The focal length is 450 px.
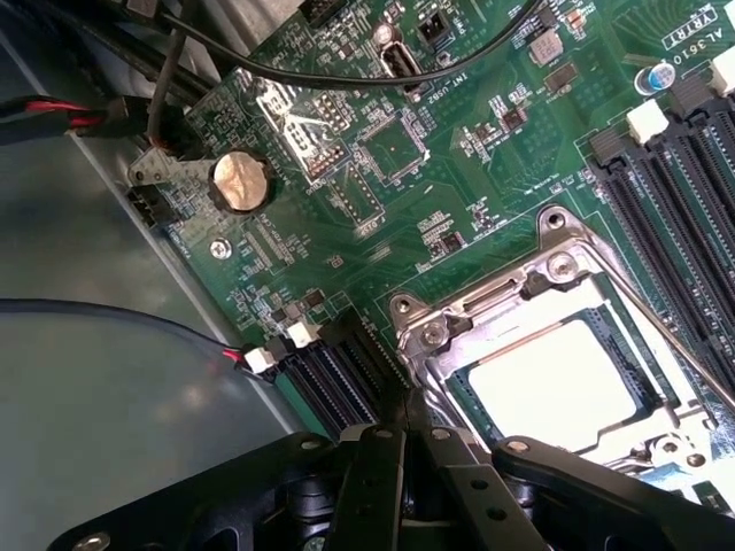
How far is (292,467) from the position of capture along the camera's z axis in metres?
0.094

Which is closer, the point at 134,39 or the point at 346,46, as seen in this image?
the point at 346,46

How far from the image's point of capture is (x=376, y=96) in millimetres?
141

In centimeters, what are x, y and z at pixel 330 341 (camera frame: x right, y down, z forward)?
(-1.2, 2.0, 14.7)

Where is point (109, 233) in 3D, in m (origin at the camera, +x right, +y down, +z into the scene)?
(-0.088, -0.016, 0.153)

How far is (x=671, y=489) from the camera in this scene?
6.14 inches

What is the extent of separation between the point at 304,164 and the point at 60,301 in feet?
0.272

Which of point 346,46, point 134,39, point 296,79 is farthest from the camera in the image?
point 134,39

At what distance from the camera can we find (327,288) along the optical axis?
164 millimetres

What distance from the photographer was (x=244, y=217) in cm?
16.3

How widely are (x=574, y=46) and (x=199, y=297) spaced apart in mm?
149

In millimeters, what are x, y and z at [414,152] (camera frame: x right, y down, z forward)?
(15, -41, 143)

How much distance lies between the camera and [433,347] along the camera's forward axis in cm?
15.3

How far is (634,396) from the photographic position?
0.471 ft

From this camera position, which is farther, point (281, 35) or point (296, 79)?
point (281, 35)

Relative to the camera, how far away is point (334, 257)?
0.159 m

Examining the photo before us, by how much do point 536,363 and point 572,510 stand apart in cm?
6.2

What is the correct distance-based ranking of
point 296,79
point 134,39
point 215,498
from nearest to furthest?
point 215,498
point 296,79
point 134,39

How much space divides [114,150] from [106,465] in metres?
0.115

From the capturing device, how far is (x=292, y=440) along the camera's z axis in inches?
4.14

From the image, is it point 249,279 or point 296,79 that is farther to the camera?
point 249,279

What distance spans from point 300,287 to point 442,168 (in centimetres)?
6.6

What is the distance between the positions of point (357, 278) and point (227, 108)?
2.87 inches
